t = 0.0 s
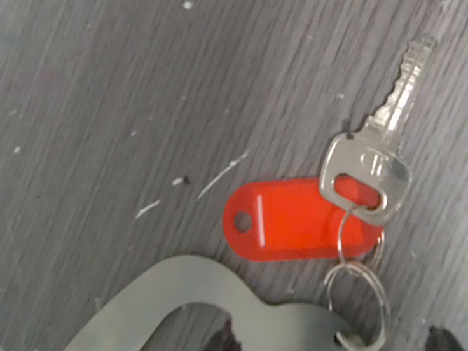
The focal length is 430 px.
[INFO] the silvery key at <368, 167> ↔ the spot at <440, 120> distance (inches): 0.9
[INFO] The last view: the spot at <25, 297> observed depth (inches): 6.6
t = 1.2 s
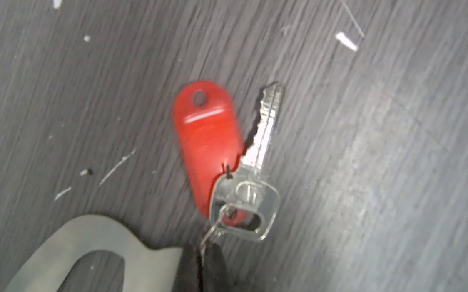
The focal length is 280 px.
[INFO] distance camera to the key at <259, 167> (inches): 4.2
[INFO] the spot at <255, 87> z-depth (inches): 4.1
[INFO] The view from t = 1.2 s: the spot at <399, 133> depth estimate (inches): 4.0
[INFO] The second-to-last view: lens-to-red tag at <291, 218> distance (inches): 5.1
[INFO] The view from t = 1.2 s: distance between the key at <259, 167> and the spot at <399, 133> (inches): 1.9
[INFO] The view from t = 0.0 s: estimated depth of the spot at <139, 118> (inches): 5.7
